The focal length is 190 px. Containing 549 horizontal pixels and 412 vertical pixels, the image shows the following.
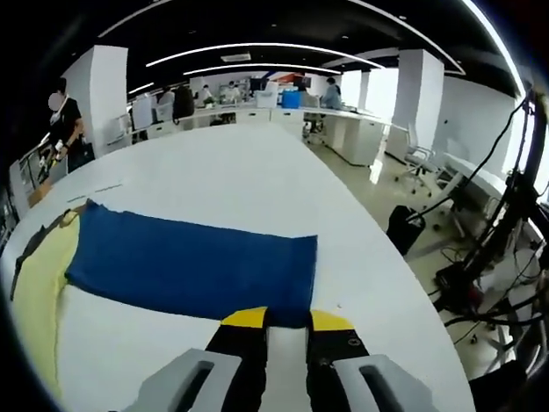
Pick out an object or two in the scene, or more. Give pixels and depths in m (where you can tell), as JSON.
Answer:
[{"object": "blue sleeve", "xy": [189, 258], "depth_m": 0.151}, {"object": "thin strip", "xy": [108, 188]}]

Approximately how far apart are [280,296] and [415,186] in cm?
286.3

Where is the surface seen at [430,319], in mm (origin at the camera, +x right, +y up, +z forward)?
(133, -93, 93)

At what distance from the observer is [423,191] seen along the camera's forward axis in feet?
6.687

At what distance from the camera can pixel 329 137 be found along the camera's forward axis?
3064 mm

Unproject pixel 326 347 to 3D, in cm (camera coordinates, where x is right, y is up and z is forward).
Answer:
(2.2, -6.0, 6.0)

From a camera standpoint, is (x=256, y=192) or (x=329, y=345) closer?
(x=329, y=345)

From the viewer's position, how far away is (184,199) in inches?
9.09

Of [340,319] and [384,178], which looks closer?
[340,319]

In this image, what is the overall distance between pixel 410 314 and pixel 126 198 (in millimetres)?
404

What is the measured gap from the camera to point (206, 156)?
1.145 ft

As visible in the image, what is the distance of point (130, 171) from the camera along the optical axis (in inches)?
13.21

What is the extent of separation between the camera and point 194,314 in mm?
110

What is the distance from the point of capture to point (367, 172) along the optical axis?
92.09 inches

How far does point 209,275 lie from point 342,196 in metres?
0.185

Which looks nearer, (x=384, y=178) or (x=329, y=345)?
(x=329, y=345)

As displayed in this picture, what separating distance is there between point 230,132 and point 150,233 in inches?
15.86

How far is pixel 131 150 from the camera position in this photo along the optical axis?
49.3cm
